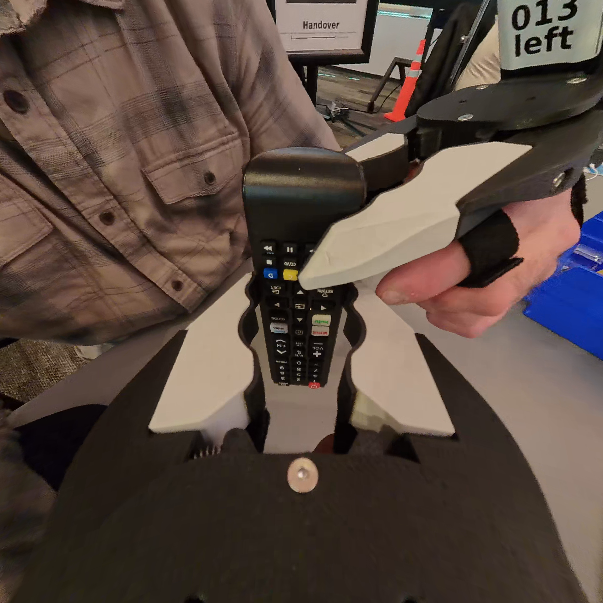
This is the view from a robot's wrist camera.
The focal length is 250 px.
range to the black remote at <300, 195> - 9 centimetres
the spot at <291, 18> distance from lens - 51 centimetres
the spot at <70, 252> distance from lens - 22 centimetres
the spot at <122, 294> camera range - 26 centimetres
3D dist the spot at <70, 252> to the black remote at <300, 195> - 25 centimetres
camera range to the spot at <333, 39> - 56 centimetres
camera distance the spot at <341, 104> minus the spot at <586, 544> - 316 centimetres
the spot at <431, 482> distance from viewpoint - 5 centimetres
